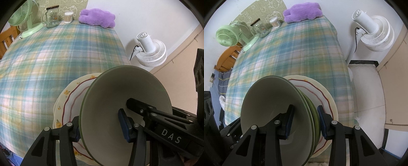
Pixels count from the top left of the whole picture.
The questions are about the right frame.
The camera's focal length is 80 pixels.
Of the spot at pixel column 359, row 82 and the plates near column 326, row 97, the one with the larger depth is the spot at pixel column 359, row 82.
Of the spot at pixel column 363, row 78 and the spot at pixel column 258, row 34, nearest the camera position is the spot at pixel column 258, row 34.
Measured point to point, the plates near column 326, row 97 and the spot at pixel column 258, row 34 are 54.3 cm apart.
